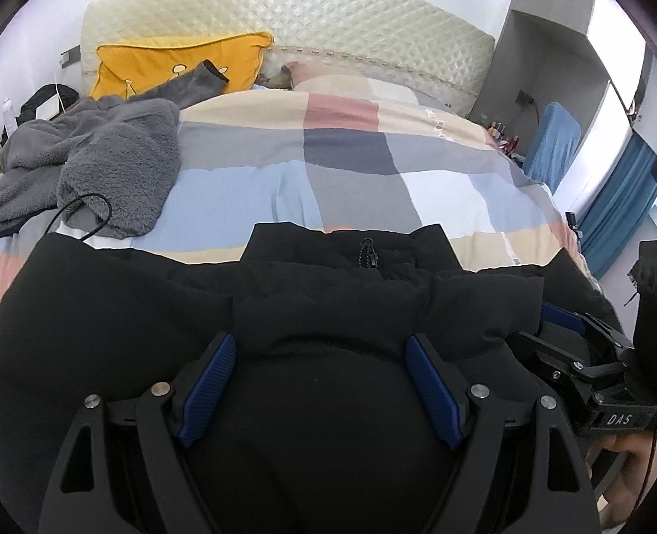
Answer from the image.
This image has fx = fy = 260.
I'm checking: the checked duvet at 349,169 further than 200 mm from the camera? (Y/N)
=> Y
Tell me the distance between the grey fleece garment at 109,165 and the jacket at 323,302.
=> About 34.1 cm
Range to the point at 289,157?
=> About 41.9 cm
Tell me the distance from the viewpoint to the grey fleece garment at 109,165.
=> About 23.8 cm
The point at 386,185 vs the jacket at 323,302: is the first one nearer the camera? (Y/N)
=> N
